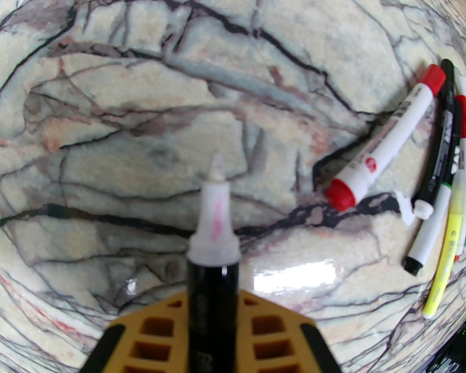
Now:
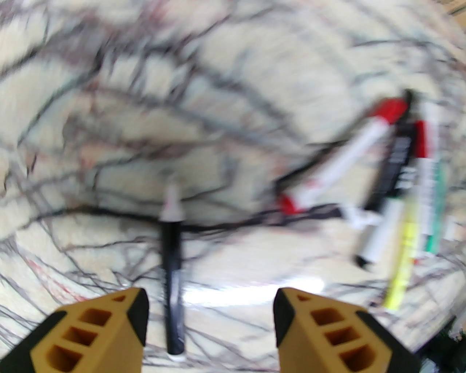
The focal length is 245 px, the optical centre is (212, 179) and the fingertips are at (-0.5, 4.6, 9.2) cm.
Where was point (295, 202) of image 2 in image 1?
[351, 190]
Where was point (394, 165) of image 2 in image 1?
[445, 144]
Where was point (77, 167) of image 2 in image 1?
[40, 151]
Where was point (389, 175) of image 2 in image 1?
[441, 156]
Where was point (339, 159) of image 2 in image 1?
[398, 133]
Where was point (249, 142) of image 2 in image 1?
[278, 109]
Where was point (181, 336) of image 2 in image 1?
out of view
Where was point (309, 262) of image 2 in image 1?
[355, 271]
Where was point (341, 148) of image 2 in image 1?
[400, 118]
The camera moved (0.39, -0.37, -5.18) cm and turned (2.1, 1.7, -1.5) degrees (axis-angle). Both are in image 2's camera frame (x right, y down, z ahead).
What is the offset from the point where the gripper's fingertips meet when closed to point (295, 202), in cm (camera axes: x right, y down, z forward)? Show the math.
In image 1: (351, 190)
Lens distortion: too large to triangulate
Estimated depth ≈ 14.4 cm
Right of the camera ≈ 5.1 cm
Down from the camera ≈ 1.4 cm
From the fingertips = (right, down, depth) - fingertips = (5.1, 1.4, 14.4) - (-0.5, 4.6, 9.2) = (5.6, -3.2, 5.2) cm
Between the fingers? no
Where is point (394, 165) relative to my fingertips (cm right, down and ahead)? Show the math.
In image 1: (445, 144)
Lens distortion: too large to triangulate
Estimated depth ≈ 15.4 cm
Right of the camera ≈ 14.9 cm
Down from the camera ≈ -1.1 cm
From the fingertips = (right, down, depth) - fingertips = (14.9, -1.1, 15.4) - (-0.5, 4.6, 9.2) = (15.4, -5.7, 6.2) cm
Between the fingers? no
